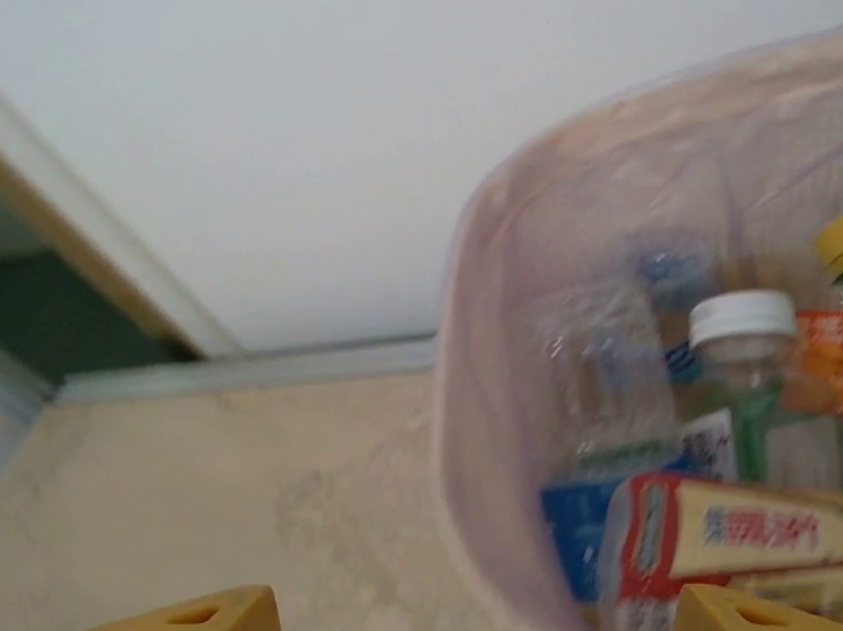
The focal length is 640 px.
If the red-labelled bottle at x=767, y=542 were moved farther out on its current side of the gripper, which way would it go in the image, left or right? right
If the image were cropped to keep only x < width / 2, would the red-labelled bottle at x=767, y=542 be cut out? yes
